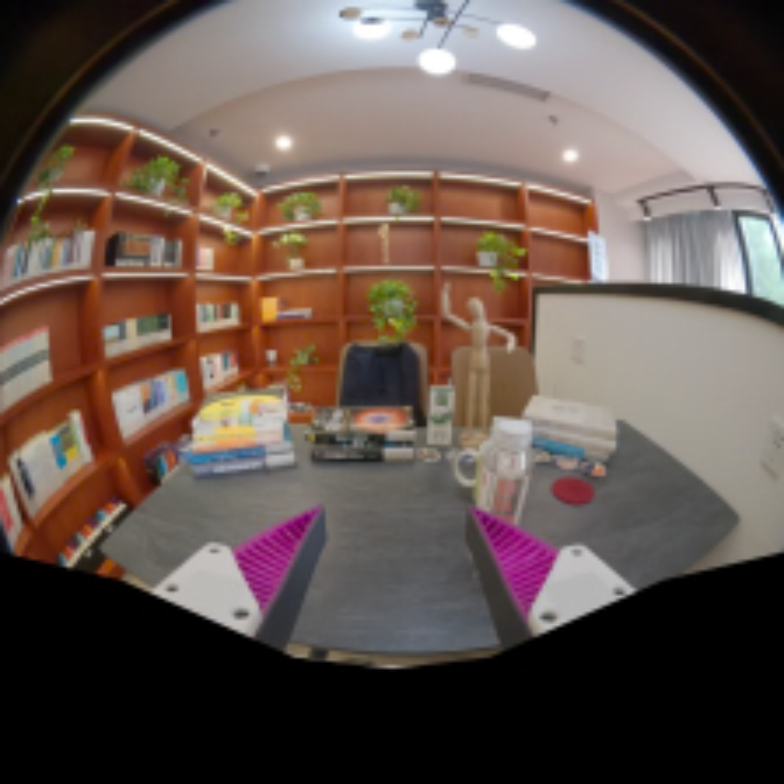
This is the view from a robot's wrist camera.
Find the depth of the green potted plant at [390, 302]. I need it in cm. 237.5 centimetres
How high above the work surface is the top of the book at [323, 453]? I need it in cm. 2.7 centimetres
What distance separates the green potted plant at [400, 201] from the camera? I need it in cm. 218.4 centimetres
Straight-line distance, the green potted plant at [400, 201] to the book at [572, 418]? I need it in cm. 229.3 centimetres
